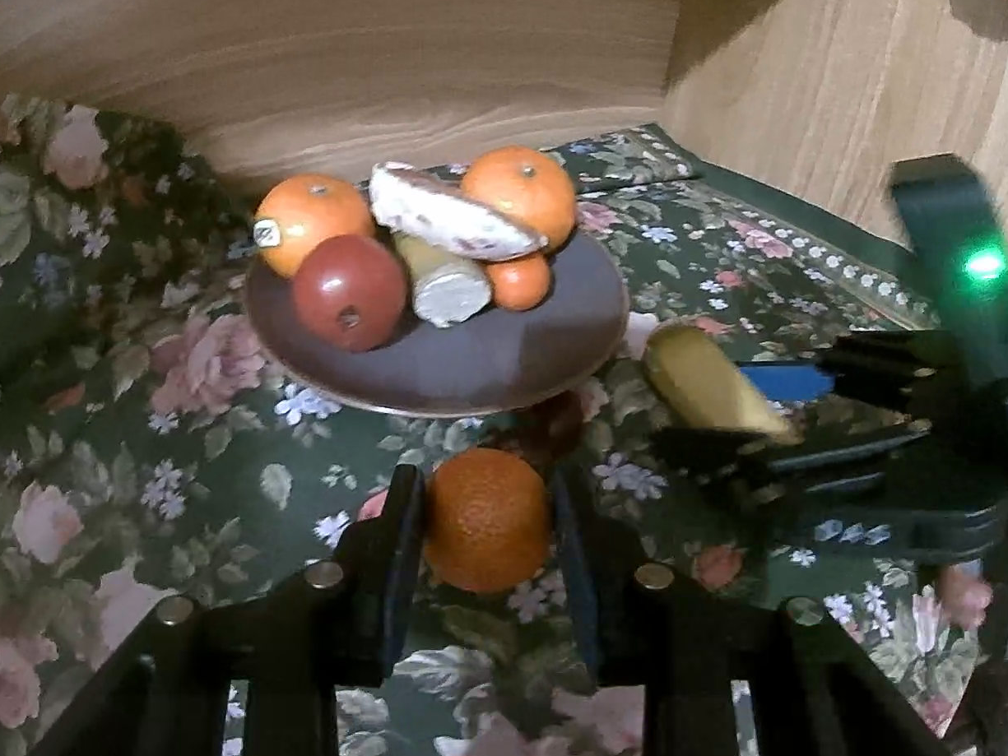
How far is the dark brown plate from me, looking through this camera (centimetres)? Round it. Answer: 23
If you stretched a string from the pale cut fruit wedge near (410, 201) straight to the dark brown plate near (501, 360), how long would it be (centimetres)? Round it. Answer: 8
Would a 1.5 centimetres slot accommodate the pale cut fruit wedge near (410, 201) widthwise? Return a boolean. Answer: False
